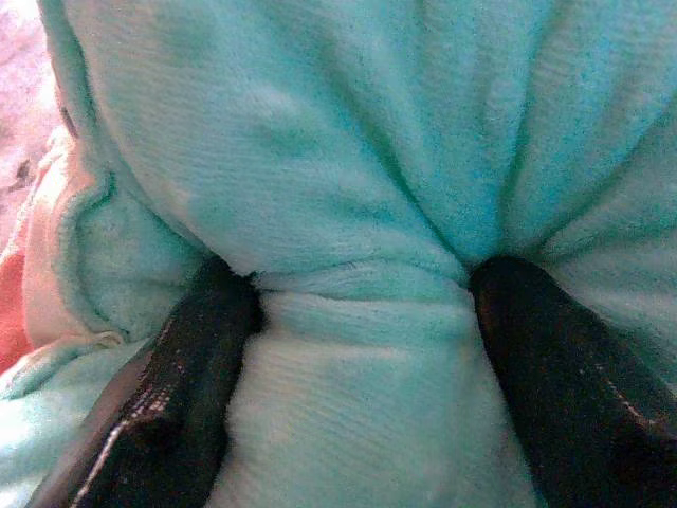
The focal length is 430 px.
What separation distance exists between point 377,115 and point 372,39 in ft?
0.035

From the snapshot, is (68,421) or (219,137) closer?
(219,137)

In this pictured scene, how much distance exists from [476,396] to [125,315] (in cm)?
7.4

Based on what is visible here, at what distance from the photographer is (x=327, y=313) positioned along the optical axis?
0.068 meters

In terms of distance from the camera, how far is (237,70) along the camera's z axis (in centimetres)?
5.9

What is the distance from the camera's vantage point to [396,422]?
0.207 ft

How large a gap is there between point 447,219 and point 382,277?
0.068 feet

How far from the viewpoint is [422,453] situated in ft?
0.209

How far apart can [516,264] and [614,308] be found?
1.9 centimetres

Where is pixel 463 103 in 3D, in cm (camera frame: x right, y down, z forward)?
(1.9, -2.3, 6.8)

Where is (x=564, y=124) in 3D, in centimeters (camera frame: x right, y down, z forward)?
(3.5, -2.0, 6.7)

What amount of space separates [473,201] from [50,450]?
91mm

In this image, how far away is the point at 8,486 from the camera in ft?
0.251

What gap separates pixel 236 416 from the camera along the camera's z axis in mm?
67

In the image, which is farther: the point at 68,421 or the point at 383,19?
the point at 68,421

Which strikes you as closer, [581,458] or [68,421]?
[581,458]

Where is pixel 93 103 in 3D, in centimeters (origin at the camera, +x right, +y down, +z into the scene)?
(-4.1, -2.4, 7.0)

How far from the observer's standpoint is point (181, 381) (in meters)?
0.061

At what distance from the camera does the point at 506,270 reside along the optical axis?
0.090 m

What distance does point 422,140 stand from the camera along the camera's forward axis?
7.1 cm

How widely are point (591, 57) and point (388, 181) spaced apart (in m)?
0.034
